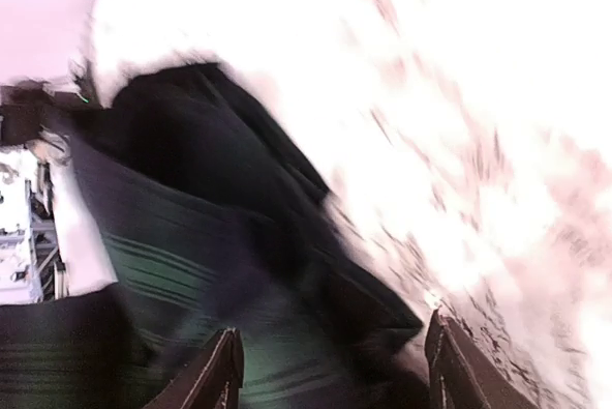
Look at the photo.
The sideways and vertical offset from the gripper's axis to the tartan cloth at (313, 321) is 0.2 inches left and 1.0 inches down.
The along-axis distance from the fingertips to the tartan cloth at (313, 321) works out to 1.2 inches.
